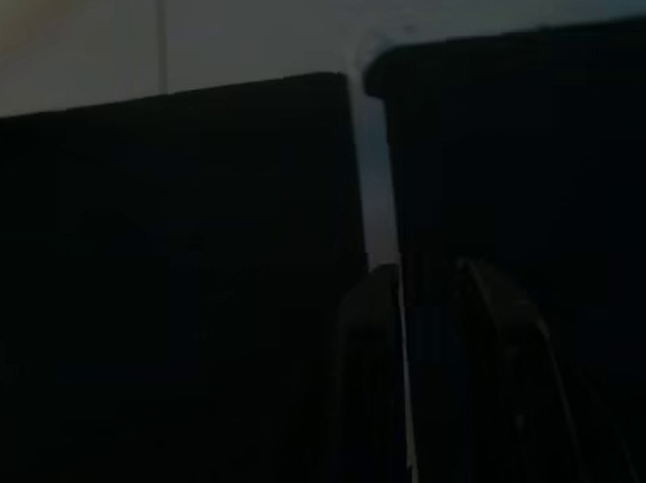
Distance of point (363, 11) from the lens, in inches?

It's 29.9 in away.

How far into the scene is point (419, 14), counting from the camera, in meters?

0.742 m from the camera.

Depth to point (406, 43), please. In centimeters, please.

74.0 cm from the camera.

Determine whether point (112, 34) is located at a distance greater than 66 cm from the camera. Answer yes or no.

Yes.

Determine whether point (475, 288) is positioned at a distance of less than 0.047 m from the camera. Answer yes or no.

No.

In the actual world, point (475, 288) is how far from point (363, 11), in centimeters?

~71.6 cm

